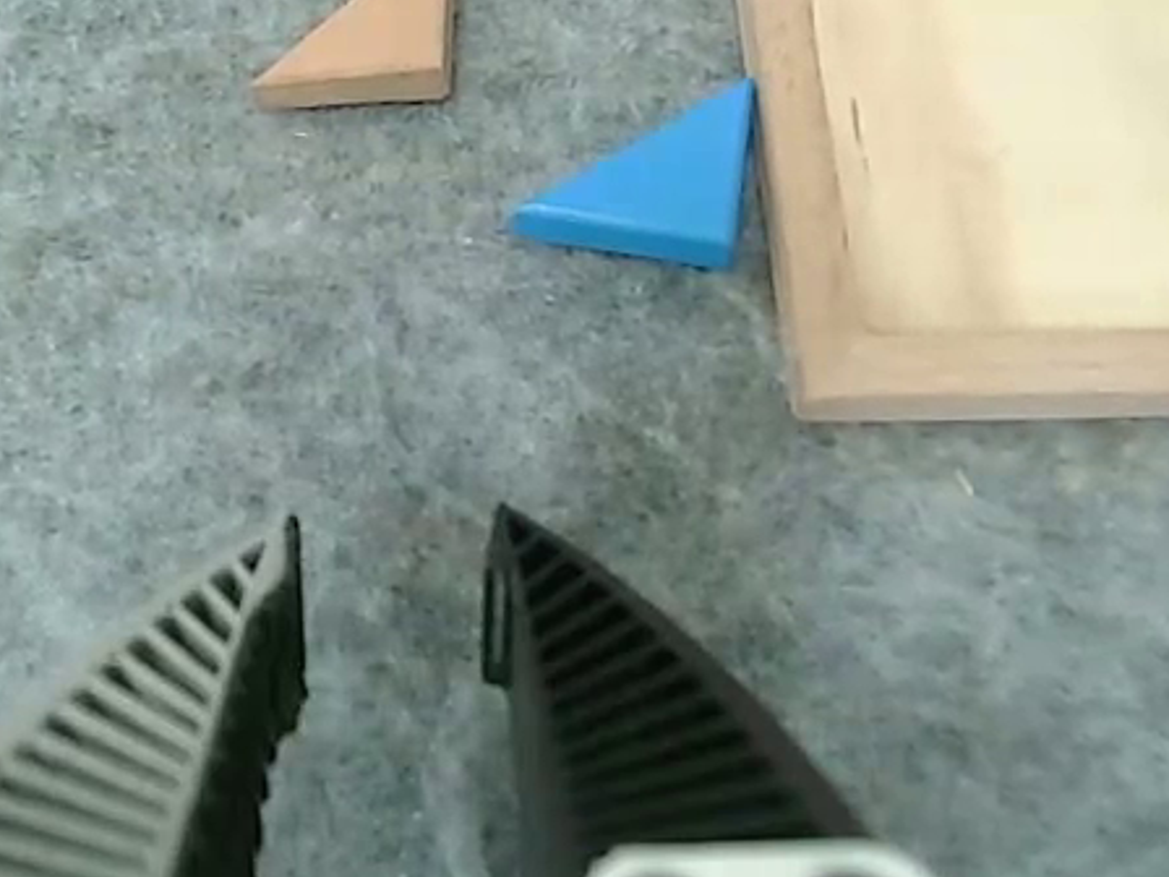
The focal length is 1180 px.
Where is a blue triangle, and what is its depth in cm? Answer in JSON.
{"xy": [653, 191], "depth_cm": 18.7}
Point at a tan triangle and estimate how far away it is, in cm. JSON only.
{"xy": [382, 37], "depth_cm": 20.4}
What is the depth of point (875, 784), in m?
0.155
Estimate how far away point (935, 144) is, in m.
0.194
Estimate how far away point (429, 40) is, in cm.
20.2
